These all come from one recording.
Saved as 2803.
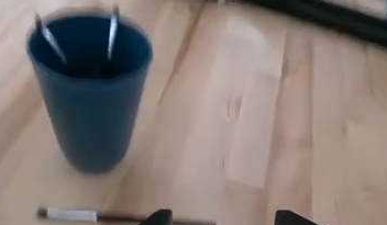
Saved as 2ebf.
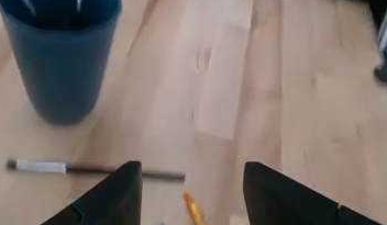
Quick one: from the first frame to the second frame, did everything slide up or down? up
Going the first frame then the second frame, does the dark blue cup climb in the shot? yes
